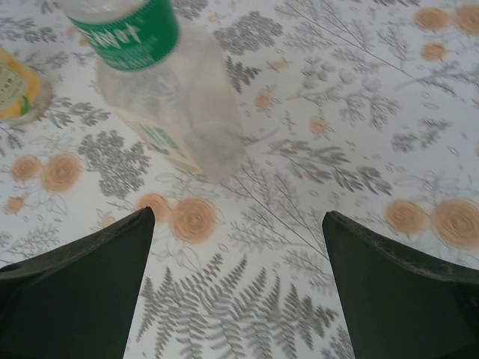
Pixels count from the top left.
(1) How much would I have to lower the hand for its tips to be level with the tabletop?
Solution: The drop is 4.1 inches.
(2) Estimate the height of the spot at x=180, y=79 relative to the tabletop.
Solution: Its height is 5.2 inches.
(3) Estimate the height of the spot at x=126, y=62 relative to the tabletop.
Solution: Its height is 6.0 inches.
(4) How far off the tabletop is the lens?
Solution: It's 9.9 inches up.
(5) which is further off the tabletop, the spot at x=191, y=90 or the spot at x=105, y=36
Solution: It's the spot at x=105, y=36.
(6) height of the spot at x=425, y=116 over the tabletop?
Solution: It's 0.0 inches up.
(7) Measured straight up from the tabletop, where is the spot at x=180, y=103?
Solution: Its height is 4.9 inches.
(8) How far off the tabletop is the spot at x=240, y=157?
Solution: It's 0.0 inches up.
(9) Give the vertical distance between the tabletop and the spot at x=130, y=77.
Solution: Its height is 5.7 inches.
